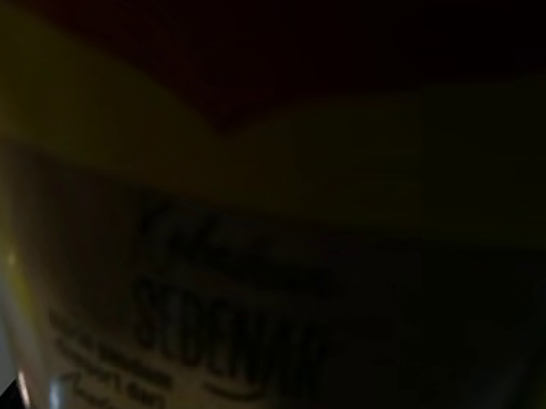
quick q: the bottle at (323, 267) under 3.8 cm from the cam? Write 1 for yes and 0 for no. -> 0
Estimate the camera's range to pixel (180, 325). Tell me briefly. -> About 5.5 cm.
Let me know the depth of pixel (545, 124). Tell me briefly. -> About 4.6 cm.
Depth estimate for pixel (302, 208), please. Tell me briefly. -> Estimated at 4.9 cm.
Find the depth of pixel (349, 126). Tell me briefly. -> The camera is 4.6 cm from pixel (349, 126).
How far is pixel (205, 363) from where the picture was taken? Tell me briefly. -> Roughly 5.5 cm.
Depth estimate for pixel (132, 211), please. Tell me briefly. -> The depth is 5.2 cm.
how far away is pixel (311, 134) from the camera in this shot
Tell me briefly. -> The depth is 4.7 cm.
